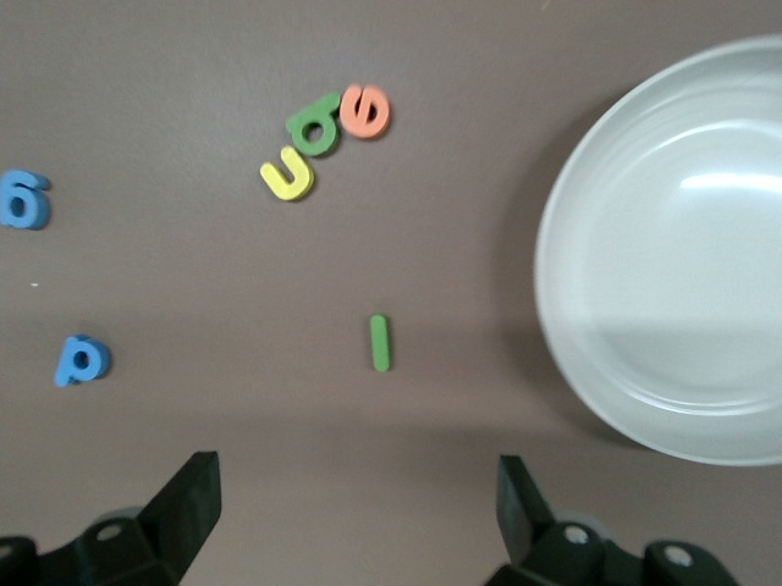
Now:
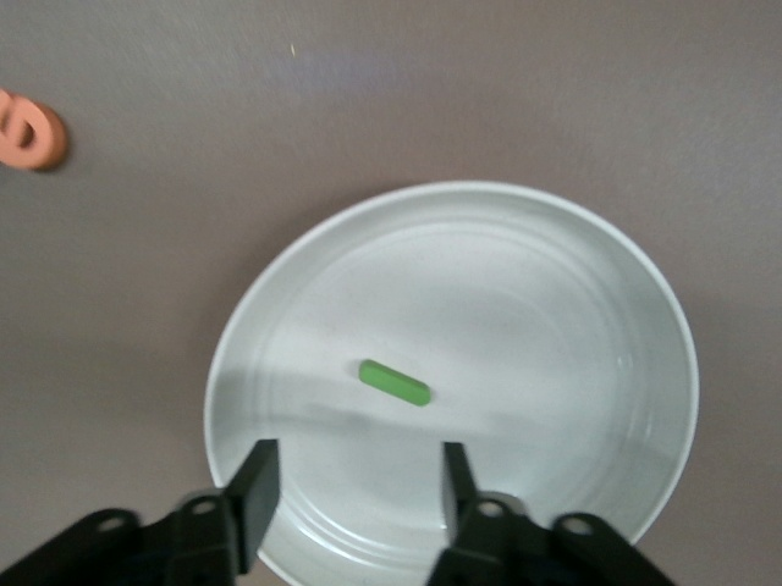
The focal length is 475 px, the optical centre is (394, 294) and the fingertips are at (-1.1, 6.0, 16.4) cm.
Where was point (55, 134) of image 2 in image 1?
[388, 106]
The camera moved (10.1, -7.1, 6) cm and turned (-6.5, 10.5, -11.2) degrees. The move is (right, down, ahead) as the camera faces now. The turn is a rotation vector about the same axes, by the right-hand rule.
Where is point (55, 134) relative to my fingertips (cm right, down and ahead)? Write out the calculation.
In image 1: (388, 106)
Lens distortion: small
With the camera's turn undone = (388, 106) rotated by (6.5, -10.5, 11.2) degrees = (343, 32)
Shift in x = 343 − 55 = 288 px
Pixels from centre = 343 − 394 = -51 px
Depth = (focal length × move right − pixels from centre × move ahead) ÷ shift = (475 × 10.1 − (-51) × 6) ÷ 288 = (4797.5 − (-306)) ÷ 288 = 5103.5 ÷ 288 = 17.7 cm
Right of the camera ≈ -12.8 cm
Down from the camera ≈ -6.1 cm
Offset = (right, down, depth) − fingertips = (-12.8, -6.1, 17.7) − (-1.1, 6.0, 16.4) = (-11.7, -12.1, 1.3) cm
Between the fingers? no
